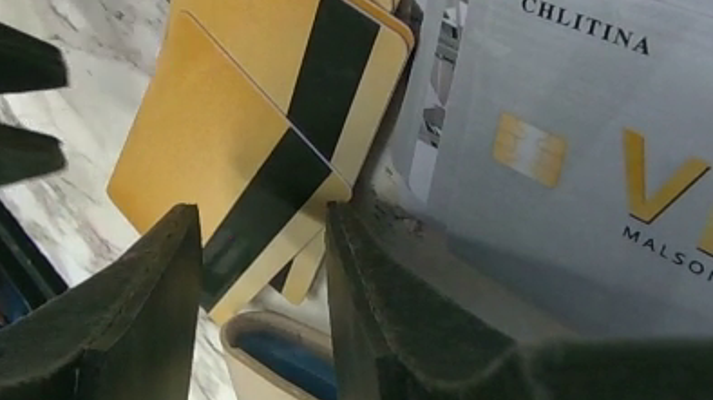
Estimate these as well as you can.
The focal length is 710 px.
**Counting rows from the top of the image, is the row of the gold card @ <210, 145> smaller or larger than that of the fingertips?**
The row number is smaller for the gold card @ <210, 145>.

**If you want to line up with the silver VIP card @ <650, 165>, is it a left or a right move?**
The answer is right.

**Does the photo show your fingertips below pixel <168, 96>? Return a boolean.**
True.

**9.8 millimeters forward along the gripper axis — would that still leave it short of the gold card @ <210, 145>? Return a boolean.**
True

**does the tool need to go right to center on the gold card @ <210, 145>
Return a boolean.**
False

